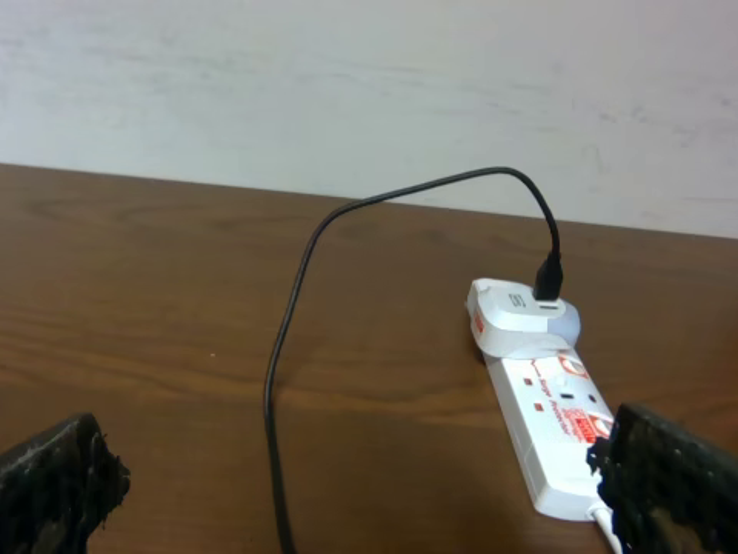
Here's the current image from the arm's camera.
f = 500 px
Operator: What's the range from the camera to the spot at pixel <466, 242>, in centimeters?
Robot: Maybe 55.1 cm.
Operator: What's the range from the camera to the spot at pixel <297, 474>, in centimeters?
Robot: Maybe 27.4 cm.
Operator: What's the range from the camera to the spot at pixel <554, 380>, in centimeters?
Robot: Maybe 33.1 cm.
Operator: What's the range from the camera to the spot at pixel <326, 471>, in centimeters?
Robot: Maybe 27.8 cm.
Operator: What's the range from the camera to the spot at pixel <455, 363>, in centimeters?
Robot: Maybe 37.4 cm.
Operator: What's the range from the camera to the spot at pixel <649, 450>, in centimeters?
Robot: Maybe 8.1 cm.
